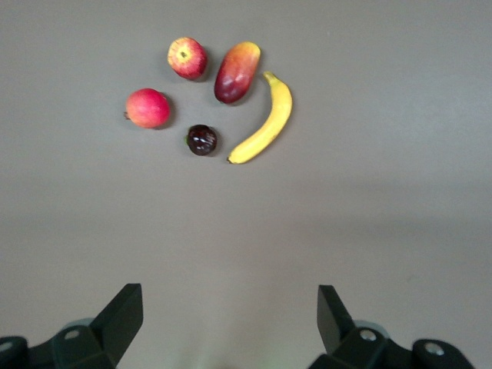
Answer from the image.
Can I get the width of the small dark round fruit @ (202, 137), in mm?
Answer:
That'd be about 59 mm.
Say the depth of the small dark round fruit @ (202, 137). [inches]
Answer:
About 22.3 in from the camera.
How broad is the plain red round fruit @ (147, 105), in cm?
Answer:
About 7.9 cm.
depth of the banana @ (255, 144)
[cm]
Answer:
Around 57.2 cm.
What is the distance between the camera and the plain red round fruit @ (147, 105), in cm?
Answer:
55.4 cm or so.
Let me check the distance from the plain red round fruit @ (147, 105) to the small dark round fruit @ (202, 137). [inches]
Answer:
Somewhere around 4.6 in.
